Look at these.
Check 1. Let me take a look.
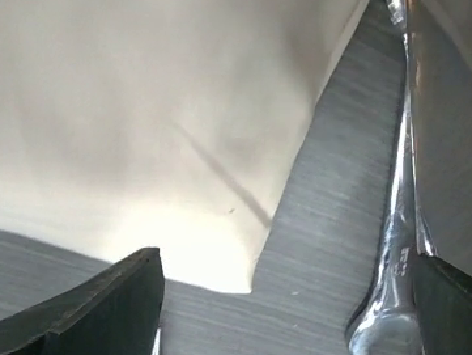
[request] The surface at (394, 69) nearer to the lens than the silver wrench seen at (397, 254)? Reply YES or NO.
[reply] YES
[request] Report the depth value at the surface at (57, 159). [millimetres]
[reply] about 172 mm
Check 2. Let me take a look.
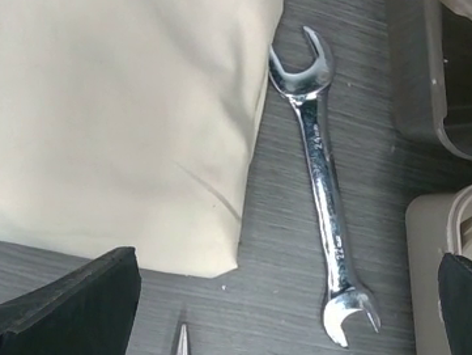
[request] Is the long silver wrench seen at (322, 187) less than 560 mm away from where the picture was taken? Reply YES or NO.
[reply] YES
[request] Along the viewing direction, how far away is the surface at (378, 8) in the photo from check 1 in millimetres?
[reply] about 186 mm
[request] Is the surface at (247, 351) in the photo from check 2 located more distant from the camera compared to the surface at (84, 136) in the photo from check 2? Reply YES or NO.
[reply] YES
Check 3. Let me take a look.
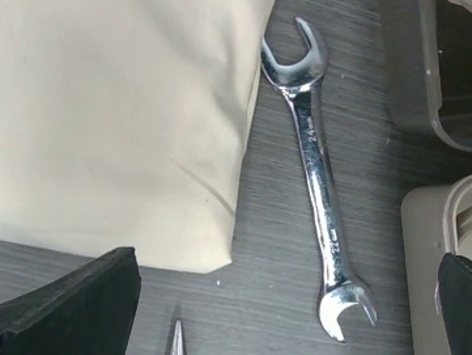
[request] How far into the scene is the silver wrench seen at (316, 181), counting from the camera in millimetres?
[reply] about 353 mm
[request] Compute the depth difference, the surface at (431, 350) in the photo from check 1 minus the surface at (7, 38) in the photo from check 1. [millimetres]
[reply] about -29 mm
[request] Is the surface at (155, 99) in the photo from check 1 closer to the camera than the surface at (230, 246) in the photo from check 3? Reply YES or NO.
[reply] YES
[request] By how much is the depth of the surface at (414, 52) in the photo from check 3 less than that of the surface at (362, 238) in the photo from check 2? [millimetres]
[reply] 89 mm
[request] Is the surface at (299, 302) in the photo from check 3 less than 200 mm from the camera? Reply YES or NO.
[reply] NO
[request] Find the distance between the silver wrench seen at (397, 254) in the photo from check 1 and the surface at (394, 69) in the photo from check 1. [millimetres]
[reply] about 90 mm
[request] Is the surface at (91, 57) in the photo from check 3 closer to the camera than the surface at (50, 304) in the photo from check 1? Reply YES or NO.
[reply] NO
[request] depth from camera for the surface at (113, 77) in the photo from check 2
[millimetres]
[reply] about 313 mm
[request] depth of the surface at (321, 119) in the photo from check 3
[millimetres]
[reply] about 353 mm
